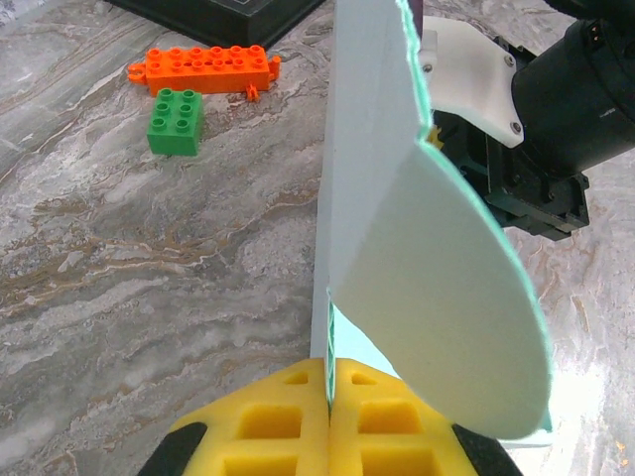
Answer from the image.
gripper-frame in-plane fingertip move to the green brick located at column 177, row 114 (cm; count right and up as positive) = (-10.8, 3.2)
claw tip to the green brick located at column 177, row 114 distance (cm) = 24.8
